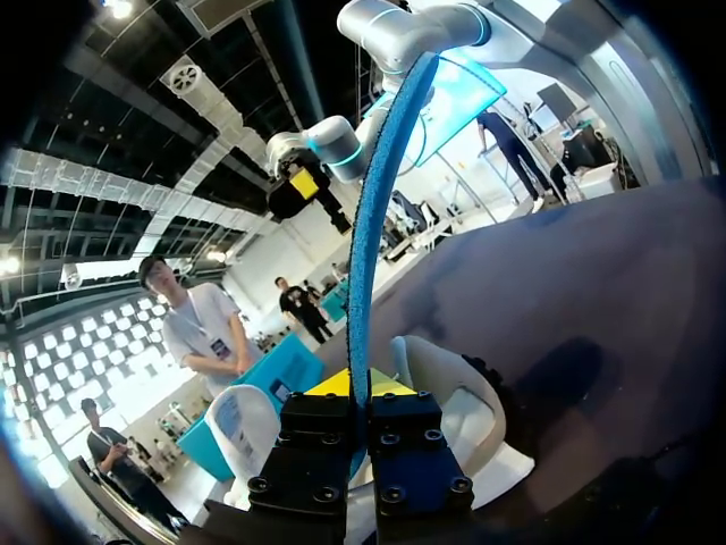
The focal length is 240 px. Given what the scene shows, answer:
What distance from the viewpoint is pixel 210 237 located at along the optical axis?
6558 mm

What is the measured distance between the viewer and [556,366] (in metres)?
0.14

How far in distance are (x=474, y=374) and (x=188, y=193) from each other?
631.7cm

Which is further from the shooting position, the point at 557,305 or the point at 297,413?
the point at 557,305

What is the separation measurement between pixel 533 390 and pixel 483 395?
85 millimetres

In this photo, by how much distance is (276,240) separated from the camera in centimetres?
676.0

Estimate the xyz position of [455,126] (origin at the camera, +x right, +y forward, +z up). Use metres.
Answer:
(0.703, 1.438, 1.132)

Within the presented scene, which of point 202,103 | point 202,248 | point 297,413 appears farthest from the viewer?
point 202,248

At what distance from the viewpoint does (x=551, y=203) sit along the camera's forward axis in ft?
6.60

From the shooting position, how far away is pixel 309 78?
3.84 metres

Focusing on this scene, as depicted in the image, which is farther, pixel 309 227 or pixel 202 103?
pixel 309 227

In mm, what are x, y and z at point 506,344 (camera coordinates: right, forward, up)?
(152, 212, -70)

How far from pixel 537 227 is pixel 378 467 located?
46.8cm

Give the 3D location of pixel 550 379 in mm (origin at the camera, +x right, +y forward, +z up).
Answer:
(148, 131, -80)

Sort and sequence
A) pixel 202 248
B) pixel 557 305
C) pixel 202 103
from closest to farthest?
pixel 557 305
pixel 202 103
pixel 202 248

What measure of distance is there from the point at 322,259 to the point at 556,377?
21.814 ft

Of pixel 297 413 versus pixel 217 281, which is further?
pixel 217 281

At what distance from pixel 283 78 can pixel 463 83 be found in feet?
14.27

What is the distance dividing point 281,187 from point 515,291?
39.1 cm

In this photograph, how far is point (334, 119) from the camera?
0.46m

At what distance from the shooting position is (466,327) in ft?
1.00

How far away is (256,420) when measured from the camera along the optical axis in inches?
5.14

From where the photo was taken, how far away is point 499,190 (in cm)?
290.6
